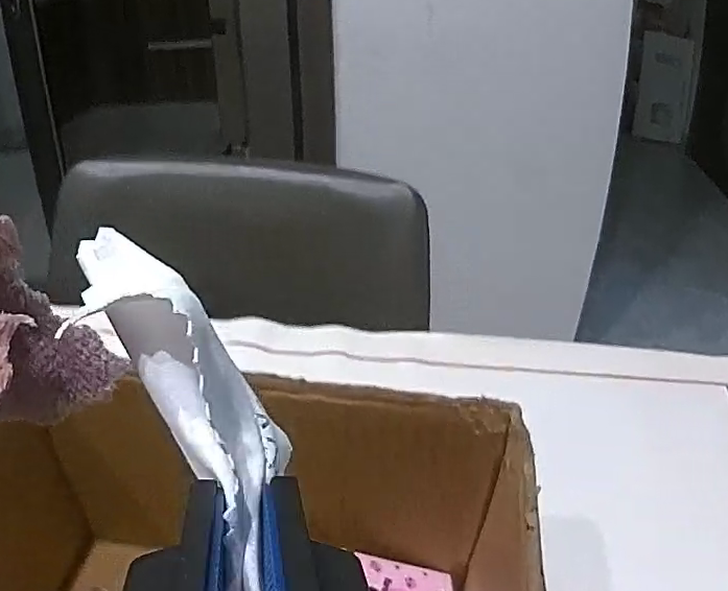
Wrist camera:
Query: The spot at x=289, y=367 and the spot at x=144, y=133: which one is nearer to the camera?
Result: the spot at x=289, y=367
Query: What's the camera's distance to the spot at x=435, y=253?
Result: approximately 1.43 meters
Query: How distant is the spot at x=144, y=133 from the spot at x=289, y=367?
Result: approximately 2.79 meters
